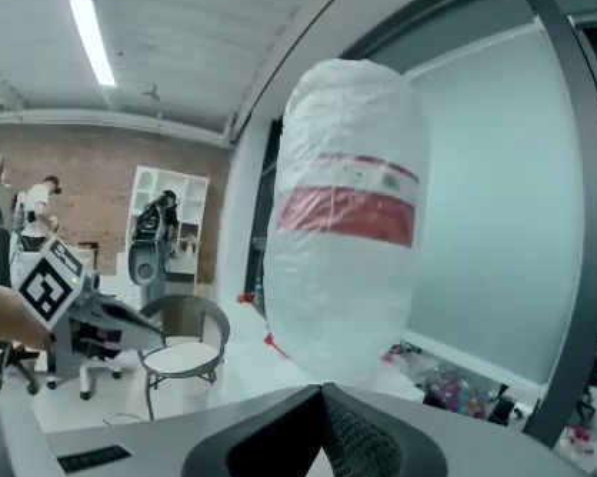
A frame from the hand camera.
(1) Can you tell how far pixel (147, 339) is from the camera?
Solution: I'd say 9.9 inches.
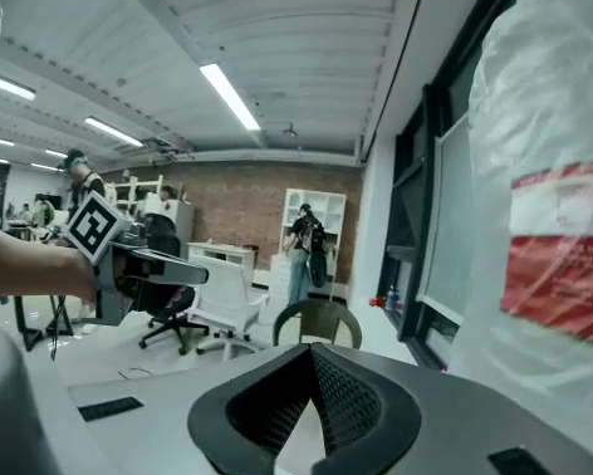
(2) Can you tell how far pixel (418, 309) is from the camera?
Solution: I'd say 46.6 inches.
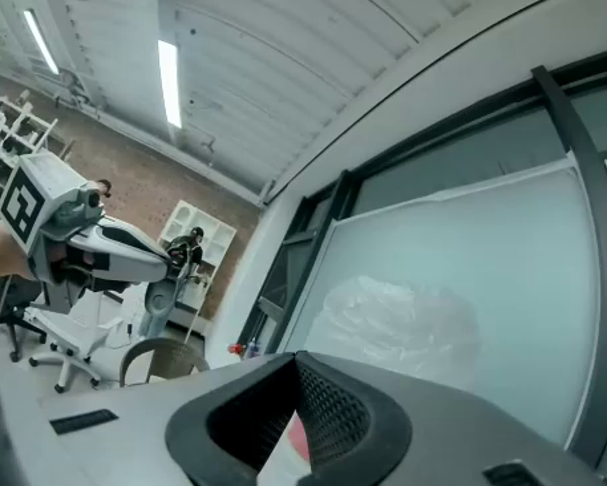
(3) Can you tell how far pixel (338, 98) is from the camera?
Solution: I'd say 59.5 inches.
